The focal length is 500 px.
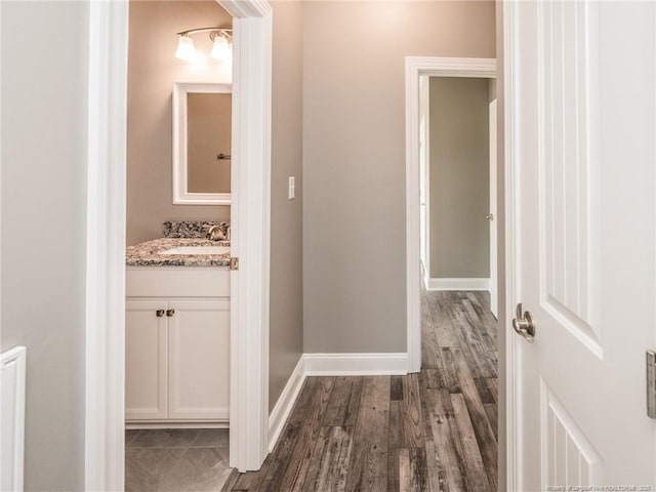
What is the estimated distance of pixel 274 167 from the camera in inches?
91.8

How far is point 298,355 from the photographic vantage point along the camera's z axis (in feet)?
10.3

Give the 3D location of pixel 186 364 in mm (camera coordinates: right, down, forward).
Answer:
(-666, 555, 2346)

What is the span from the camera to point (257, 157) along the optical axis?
2.05 m

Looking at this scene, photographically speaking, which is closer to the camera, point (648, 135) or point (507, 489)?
point (648, 135)

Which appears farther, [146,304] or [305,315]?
[305,315]

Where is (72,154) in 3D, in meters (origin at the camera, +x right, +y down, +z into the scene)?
(-0.44, -0.16, 0.86)

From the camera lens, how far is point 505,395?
1414mm

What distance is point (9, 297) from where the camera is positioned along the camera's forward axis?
728mm

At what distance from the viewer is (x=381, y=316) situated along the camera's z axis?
333 cm

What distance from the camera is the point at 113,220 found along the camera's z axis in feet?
3.16

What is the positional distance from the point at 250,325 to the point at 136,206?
144 cm

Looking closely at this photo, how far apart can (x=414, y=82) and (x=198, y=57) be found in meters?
1.36

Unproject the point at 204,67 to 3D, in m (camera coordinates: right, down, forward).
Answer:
(-0.75, -1.08, 3.02)

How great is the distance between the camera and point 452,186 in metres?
5.97

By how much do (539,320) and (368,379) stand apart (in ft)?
7.31

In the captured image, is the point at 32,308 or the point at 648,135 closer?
the point at 648,135

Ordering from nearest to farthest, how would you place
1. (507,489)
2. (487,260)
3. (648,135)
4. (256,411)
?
(648,135)
(507,489)
(256,411)
(487,260)

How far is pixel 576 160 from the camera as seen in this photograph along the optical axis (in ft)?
2.86

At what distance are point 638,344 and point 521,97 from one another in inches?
28.7

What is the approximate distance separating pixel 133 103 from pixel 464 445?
2.62 meters

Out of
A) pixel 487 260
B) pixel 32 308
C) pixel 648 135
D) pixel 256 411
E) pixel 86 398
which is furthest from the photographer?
pixel 487 260

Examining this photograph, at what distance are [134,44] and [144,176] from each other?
78 centimetres
